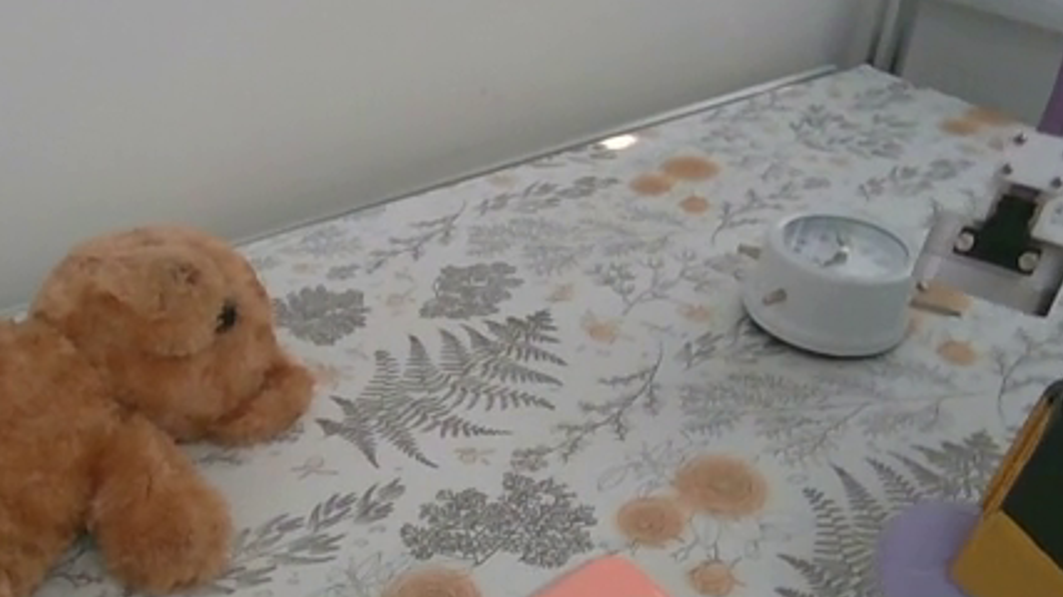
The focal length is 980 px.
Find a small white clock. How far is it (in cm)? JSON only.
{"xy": [827, 287], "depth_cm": 49.8}
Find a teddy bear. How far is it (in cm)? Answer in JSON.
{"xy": [3, 439], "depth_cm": 39.2}
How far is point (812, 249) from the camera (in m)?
0.54
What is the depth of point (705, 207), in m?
0.66
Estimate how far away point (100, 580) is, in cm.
42.1
